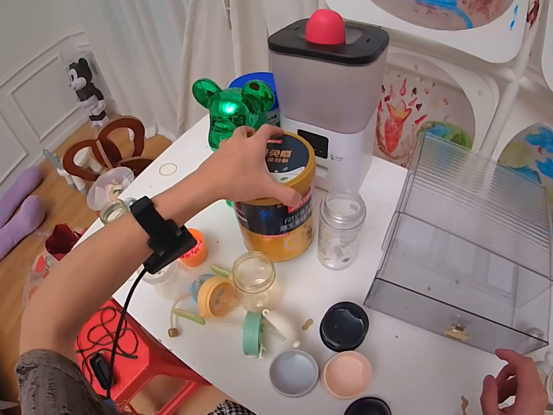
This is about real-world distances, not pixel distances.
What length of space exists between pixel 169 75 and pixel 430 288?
1.58m

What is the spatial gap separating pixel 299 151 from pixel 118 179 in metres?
0.92

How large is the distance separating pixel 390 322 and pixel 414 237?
17.7cm

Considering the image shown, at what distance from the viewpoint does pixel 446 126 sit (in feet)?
2.10

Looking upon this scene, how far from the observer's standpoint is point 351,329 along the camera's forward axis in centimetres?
42.1

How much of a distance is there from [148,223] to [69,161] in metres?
1.18

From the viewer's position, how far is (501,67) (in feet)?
1.39

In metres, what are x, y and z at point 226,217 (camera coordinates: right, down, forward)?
(-0.100, 0.021, 0.577)

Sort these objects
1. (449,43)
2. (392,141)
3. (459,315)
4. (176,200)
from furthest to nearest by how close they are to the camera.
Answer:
(392,141) > (449,43) > (459,315) > (176,200)

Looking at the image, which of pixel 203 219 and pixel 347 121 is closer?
pixel 347 121

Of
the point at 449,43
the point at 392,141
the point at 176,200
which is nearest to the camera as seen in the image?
the point at 176,200

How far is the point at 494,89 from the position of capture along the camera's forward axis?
1.609 ft

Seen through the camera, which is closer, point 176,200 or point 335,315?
point 176,200

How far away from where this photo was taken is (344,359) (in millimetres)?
382

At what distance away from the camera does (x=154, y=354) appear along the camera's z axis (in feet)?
2.21

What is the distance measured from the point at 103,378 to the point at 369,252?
2.549 ft

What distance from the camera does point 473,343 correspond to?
35.0 centimetres

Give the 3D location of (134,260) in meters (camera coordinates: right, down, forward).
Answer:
(-0.140, 0.051, 0.259)

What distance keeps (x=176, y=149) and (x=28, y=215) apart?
160.4 cm

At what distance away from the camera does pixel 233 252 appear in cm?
55.4

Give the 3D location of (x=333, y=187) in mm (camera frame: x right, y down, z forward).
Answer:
(109, -39, 550)

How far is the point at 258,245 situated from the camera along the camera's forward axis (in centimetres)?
46.9
